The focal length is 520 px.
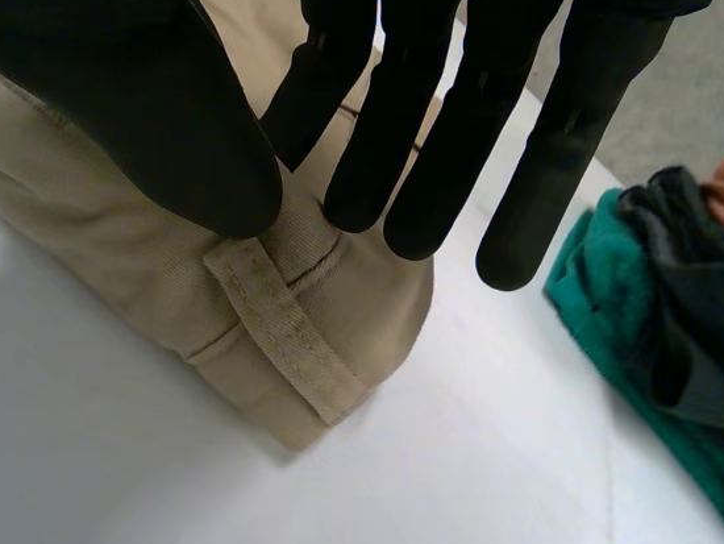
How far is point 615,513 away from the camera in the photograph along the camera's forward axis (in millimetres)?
231

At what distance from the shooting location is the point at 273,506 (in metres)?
0.14

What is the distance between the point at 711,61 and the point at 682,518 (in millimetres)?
521

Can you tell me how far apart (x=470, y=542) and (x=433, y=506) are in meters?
0.02

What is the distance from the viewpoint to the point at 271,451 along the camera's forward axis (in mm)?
147

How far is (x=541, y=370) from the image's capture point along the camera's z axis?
26.3 centimetres

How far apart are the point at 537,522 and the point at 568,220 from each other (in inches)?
11.21

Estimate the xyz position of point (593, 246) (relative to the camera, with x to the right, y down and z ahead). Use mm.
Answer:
(140, -15, 317)

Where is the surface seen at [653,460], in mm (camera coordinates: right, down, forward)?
(157, 101, 281)

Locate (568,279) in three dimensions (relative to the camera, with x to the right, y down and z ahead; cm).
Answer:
(12.0, 0.5, 30.4)

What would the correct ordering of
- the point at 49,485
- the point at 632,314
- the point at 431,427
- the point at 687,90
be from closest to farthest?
the point at 49,485 → the point at 431,427 → the point at 632,314 → the point at 687,90

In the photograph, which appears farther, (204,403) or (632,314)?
(632,314)

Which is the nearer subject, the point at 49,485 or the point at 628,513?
the point at 49,485

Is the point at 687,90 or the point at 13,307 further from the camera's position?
the point at 687,90

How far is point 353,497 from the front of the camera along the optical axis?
0.15 m

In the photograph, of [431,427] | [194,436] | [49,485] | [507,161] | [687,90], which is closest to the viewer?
[49,485]

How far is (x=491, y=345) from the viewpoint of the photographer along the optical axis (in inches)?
9.75

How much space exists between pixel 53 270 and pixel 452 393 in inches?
5.85

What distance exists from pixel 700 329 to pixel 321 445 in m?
0.20

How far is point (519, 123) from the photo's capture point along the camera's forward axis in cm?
52.0

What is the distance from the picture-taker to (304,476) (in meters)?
0.15

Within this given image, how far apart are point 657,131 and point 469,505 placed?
600 mm

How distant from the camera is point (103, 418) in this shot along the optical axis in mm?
124
